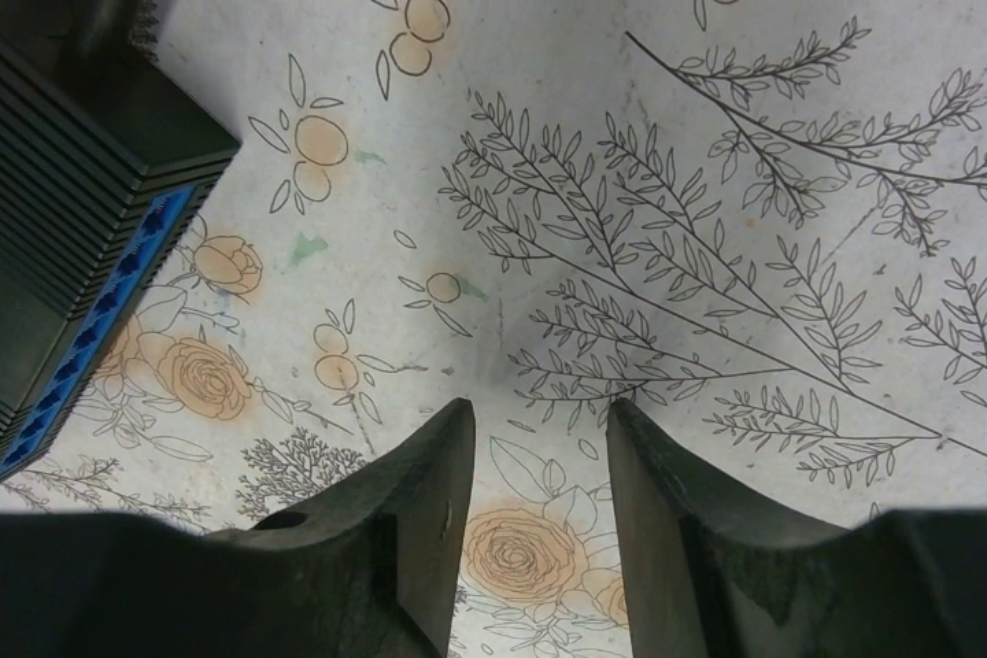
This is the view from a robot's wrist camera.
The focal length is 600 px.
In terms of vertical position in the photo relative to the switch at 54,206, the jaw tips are further down.
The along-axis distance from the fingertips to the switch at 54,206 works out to 0.6 in.
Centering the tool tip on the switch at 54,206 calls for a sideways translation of 3.9 in left.
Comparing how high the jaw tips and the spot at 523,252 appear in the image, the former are lower.
